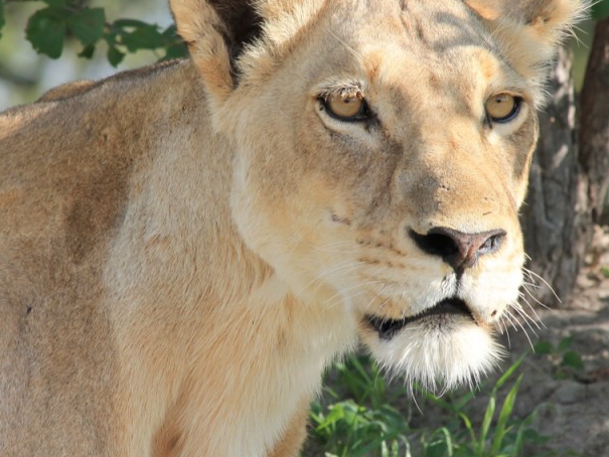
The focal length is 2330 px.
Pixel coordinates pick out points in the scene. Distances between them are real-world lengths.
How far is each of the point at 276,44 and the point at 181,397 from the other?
3.30 ft

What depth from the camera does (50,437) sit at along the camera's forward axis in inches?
231

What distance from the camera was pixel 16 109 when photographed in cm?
715

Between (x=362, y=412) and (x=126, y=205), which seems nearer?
(x=126, y=205)

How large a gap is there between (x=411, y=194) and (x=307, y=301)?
31.7 inches

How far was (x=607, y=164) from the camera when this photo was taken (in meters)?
11.3

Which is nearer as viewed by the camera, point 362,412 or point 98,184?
point 98,184

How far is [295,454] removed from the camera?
7.15m

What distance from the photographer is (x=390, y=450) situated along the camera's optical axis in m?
9.57

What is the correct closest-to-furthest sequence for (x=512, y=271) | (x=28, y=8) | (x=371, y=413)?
(x=512, y=271)
(x=371, y=413)
(x=28, y=8)

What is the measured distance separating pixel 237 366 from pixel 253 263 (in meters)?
0.31

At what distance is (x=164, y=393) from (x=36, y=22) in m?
3.44

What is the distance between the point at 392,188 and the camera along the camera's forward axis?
18.3 feet

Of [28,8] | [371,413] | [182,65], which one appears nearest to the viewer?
[182,65]

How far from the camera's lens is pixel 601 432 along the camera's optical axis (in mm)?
9337

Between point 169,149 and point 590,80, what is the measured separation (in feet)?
16.9

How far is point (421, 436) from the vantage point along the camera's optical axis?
9661mm

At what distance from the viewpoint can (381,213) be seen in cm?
557

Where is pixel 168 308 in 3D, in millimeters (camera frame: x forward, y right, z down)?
(6298, -368, 217)

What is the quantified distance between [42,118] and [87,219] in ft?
1.94

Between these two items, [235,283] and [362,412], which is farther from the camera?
[362,412]

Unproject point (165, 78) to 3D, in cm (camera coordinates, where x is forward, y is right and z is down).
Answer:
(678, -41, -44)

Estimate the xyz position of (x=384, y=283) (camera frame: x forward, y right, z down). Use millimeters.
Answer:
(5561, 190, 131)
